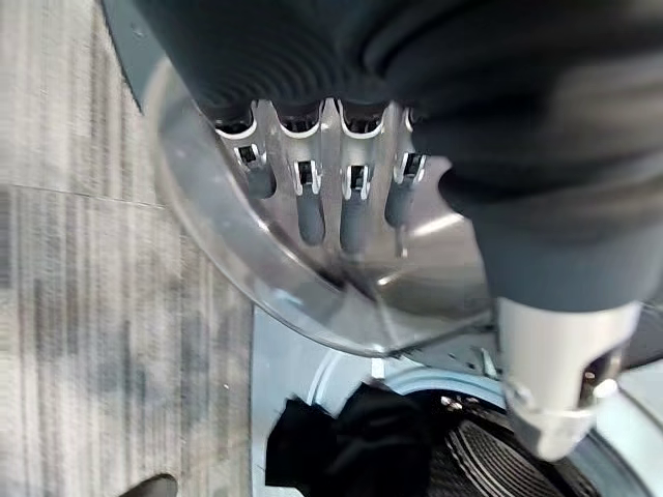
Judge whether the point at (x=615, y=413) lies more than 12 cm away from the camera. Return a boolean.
True
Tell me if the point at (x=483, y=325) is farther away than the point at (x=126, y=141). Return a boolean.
False
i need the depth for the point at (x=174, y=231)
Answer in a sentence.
I'd estimate 50.4 cm.
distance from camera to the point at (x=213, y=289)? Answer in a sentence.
It's roughly 55.0 cm from the lens.
